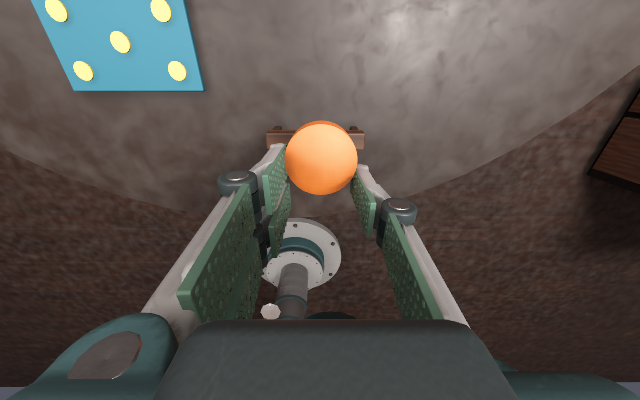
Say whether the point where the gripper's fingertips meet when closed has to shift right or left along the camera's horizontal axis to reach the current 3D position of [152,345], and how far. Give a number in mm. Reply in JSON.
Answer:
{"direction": "left", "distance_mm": 32}

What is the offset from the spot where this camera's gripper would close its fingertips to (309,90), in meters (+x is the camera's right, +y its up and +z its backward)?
(-0.014, 0.131, -0.109)

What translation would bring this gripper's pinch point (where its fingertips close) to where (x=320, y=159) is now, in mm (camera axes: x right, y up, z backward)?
(0, 22, 8)

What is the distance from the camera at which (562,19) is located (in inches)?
9.95

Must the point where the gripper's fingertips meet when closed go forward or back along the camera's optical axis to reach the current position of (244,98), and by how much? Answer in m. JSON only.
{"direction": "forward", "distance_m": 0.113}

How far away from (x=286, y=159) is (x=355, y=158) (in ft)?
0.17

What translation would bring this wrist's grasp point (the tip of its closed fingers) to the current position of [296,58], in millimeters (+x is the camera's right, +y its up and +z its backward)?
(-28, 161, -93)

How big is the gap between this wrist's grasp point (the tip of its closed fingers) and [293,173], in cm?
2.4

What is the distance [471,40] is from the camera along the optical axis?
261mm

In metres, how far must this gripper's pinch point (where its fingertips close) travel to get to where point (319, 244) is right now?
1.20

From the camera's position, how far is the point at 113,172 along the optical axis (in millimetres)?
336

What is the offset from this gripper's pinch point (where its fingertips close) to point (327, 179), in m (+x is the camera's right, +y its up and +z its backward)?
(0.006, 0.008, 0.001)

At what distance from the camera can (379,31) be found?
0.26 meters

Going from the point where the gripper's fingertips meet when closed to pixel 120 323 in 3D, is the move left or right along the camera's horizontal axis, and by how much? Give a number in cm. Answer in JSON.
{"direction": "left", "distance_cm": 4.2}

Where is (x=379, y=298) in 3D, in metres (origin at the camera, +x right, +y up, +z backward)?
(0.438, -0.725, -1.651)

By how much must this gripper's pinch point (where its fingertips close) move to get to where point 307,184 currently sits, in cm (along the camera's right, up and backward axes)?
(-1.0, 0.4, -0.1)

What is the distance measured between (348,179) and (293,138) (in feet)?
0.17

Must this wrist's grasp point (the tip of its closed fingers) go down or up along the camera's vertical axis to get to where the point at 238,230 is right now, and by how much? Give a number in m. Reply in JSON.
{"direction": "down", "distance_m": 0.021}

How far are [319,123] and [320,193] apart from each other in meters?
0.05

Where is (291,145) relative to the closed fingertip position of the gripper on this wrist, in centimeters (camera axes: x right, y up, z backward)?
(-2.1, 3.2, 1.0)
